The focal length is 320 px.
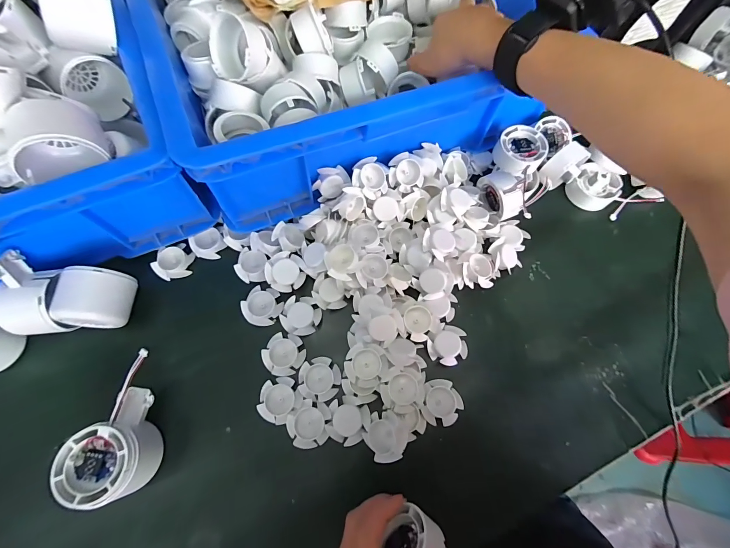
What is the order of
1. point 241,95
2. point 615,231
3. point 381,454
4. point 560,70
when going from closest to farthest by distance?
point 560,70 < point 381,454 < point 241,95 < point 615,231

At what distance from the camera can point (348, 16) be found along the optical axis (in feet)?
1.205

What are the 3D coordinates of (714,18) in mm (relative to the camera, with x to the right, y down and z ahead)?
(484, -353, 445)

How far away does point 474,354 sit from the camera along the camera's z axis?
0.332 meters

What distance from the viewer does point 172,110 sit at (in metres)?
0.267

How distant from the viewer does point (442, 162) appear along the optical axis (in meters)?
0.359

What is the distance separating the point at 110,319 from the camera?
0.310 meters

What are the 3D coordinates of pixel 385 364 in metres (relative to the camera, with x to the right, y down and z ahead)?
(0.019, 0.086, 0.308)

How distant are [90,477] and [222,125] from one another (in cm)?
29.8

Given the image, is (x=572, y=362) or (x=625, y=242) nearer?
(x=572, y=362)

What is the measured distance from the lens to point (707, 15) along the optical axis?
0.432 metres

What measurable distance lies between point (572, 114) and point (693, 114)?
8.1 centimetres

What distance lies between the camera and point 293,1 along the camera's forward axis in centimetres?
35.5

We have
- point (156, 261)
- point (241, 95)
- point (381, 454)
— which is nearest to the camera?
point (381, 454)

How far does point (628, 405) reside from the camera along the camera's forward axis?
32.0cm

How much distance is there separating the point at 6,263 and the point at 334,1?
0.405 metres

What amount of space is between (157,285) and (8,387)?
0.531 feet

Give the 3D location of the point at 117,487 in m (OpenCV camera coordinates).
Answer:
(-0.184, 0.159, 0.241)

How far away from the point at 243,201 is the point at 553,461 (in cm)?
39.0

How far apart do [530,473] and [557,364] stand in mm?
106

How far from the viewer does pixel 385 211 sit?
353mm

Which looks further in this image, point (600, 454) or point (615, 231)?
point (615, 231)
